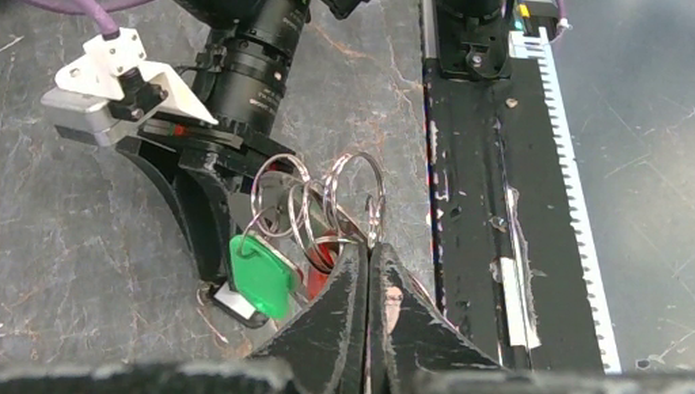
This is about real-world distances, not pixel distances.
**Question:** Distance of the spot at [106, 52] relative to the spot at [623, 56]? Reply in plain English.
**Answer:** About 502 millimetres apart.

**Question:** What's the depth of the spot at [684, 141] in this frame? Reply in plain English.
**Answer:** Maybe 526 millimetres.

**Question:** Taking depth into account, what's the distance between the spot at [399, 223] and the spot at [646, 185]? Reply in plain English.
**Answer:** Roughly 223 millimetres.

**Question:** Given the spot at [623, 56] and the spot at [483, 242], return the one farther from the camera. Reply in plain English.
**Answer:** The spot at [623, 56] is deeper.

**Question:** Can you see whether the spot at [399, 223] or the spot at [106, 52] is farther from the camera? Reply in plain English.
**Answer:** The spot at [399, 223] is further away.

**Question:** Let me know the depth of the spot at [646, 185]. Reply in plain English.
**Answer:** Looks like 497 millimetres.

